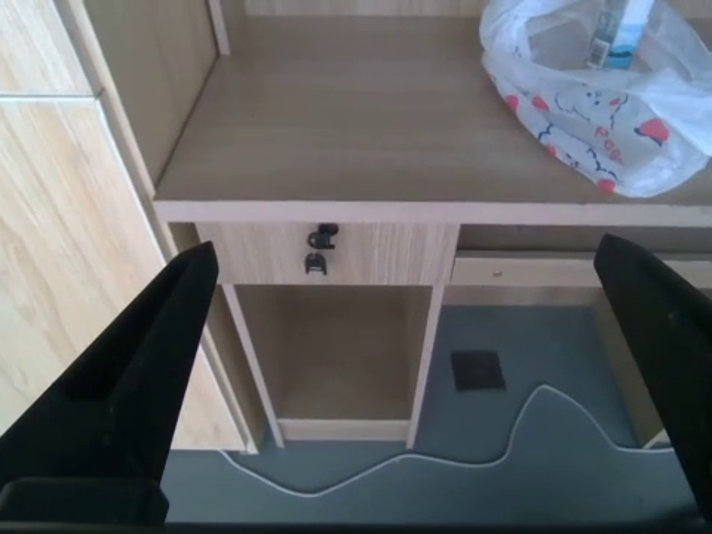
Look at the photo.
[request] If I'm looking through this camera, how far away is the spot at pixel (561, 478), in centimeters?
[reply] 101.0 cm
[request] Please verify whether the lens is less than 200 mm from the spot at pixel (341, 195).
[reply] no
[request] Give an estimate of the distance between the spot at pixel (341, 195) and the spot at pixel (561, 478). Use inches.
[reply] 33.1 in
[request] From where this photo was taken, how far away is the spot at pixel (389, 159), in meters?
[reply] 0.557 m
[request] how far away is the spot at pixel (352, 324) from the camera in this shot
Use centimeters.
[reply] 109.2 cm
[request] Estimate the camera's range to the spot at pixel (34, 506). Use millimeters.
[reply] 65 mm
